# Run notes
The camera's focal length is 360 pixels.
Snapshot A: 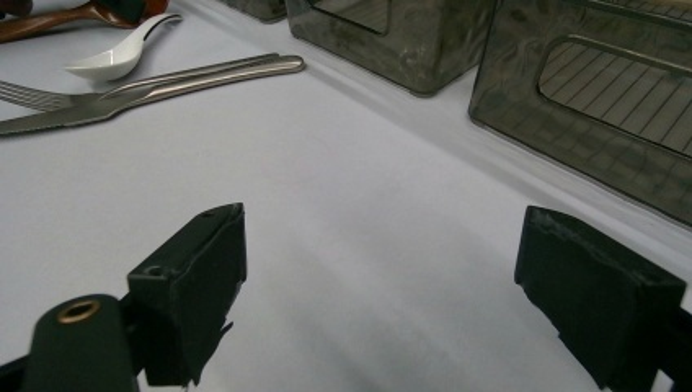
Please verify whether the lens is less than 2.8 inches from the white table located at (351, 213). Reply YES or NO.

NO

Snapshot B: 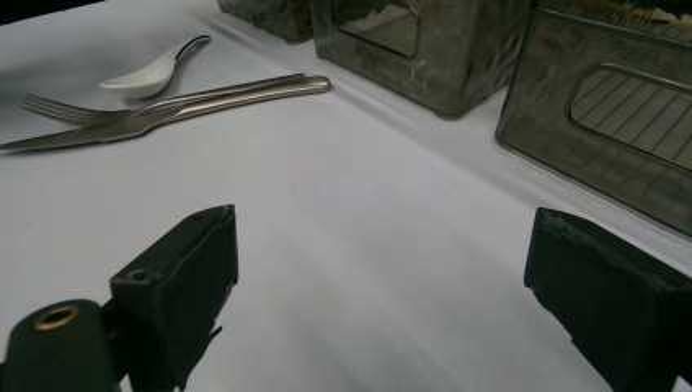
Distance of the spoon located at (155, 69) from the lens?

11 inches

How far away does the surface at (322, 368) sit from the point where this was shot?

5 inches

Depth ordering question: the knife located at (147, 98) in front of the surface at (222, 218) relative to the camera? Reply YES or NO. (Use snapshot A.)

NO

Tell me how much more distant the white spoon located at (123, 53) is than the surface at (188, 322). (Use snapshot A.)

8 inches

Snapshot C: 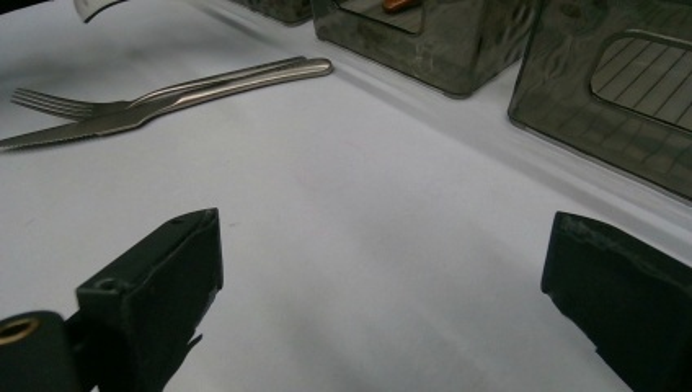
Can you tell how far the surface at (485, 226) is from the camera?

6 inches

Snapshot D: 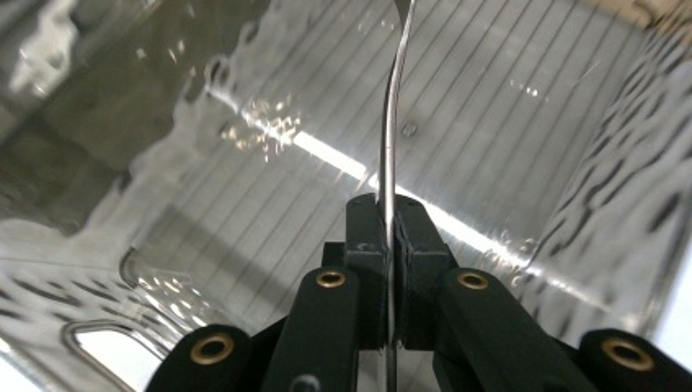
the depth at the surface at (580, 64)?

7 inches

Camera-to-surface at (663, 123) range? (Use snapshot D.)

5 inches

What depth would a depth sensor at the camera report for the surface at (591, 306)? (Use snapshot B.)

3 inches

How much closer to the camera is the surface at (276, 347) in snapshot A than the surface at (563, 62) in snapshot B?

1 inch

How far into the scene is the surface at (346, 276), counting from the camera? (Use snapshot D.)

3 inches

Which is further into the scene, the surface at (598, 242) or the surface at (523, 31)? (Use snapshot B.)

The surface at (523, 31)

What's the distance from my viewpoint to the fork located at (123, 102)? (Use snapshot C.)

10 inches

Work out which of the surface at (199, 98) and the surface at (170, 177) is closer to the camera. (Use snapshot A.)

The surface at (170, 177)

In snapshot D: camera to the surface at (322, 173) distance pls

6 inches

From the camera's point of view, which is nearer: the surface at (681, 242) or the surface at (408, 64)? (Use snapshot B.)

The surface at (681, 242)

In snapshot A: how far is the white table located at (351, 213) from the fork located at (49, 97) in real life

9 inches

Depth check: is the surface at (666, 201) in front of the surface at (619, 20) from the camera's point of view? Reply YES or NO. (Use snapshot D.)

YES

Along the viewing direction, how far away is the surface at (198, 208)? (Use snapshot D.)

6 inches

